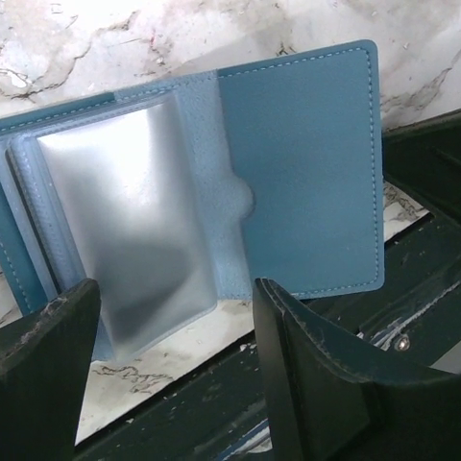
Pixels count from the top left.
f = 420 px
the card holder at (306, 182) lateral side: Right
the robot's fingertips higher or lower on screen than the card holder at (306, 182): Lower
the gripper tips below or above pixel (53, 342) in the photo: Above
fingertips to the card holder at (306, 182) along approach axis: 4.2 cm
